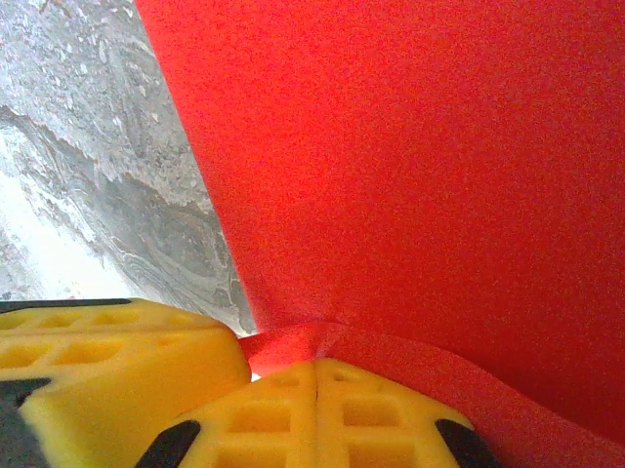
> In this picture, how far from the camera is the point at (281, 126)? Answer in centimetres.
6.9 cm
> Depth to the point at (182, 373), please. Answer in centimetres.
7.3 cm
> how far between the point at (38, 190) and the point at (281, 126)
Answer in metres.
0.198 m
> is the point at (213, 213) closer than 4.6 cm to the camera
no
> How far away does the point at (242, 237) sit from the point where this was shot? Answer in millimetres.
92 mm
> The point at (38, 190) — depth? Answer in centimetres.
20.5 cm
